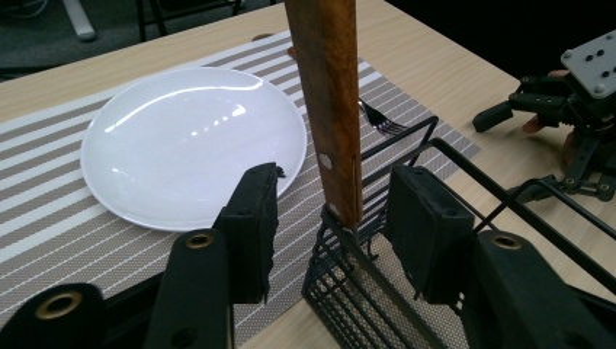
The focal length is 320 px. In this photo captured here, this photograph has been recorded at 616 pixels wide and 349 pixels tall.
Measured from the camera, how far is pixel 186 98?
0.33 meters

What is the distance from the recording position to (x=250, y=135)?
314 millimetres

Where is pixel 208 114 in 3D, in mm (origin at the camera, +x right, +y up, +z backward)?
(-101, 62, -325)

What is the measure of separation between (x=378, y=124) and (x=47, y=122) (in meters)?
0.34

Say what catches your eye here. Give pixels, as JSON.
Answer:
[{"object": "black wire basket", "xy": [436, 146]}, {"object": "wooden handle", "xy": [330, 93]}]

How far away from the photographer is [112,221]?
252 mm

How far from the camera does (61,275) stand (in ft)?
0.73

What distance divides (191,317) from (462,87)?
0.44 meters

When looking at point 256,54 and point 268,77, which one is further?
point 256,54

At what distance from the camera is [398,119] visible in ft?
1.17

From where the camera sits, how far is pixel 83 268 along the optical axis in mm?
229

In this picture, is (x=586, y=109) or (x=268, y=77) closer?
(x=586, y=109)

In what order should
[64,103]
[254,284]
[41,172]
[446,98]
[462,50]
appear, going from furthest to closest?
[462,50], [446,98], [64,103], [41,172], [254,284]

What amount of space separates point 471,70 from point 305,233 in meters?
0.34

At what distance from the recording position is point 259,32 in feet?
1.44

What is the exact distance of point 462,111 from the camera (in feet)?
1.24

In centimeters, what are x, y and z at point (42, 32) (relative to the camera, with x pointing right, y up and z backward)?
(-117.3, 62.8, -139.0)

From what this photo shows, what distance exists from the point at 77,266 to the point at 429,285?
252 millimetres
